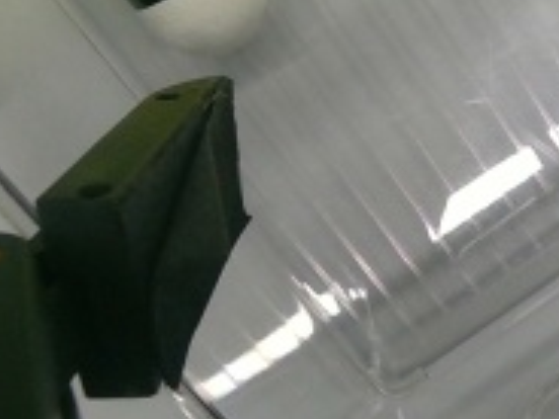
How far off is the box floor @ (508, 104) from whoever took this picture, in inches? 6.4 in
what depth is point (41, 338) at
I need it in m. 0.070 m
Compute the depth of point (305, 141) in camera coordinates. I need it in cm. 17.0 cm
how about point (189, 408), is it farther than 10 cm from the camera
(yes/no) Yes
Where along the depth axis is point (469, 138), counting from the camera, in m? 0.166 m
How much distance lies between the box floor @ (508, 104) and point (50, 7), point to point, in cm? 11.3 cm
